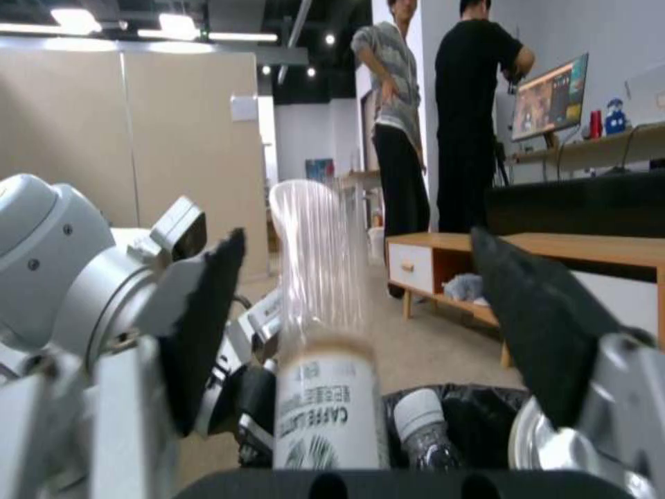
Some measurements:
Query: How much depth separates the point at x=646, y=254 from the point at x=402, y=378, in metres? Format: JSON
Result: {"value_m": 0.50}
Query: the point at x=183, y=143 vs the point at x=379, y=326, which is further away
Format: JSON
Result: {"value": "point at x=183, y=143"}
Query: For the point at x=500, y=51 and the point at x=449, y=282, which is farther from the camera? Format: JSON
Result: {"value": "point at x=500, y=51"}
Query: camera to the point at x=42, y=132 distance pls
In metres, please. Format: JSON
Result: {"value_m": 3.07}
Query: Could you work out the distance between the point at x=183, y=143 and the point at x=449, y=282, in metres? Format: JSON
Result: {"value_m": 2.98}
